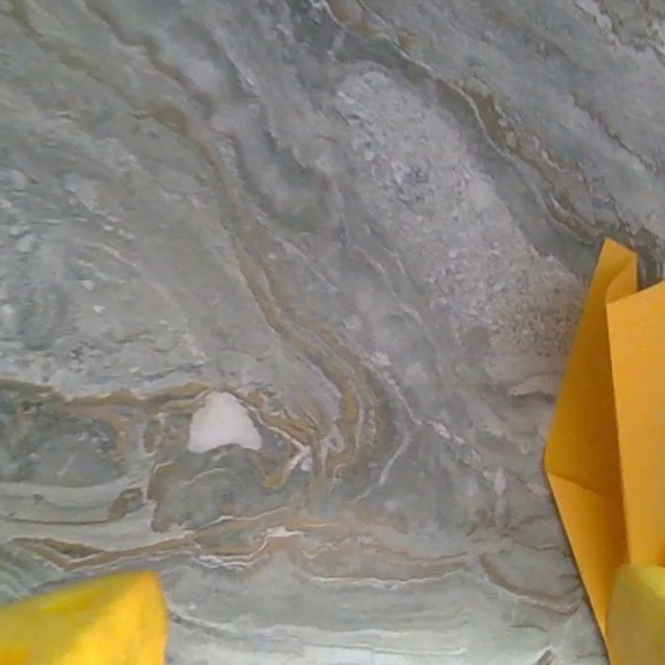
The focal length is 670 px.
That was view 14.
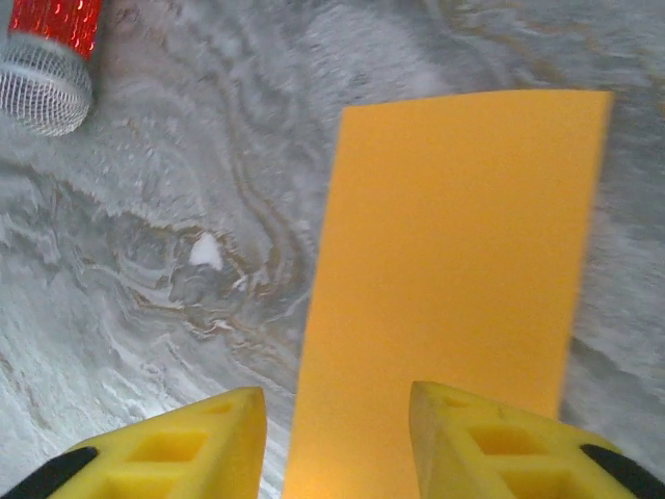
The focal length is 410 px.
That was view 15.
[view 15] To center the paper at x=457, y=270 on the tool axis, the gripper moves 4.5 centimetres to the right and 0.1 centimetres up.
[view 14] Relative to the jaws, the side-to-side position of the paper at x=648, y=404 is 9.7 centimetres to the right.
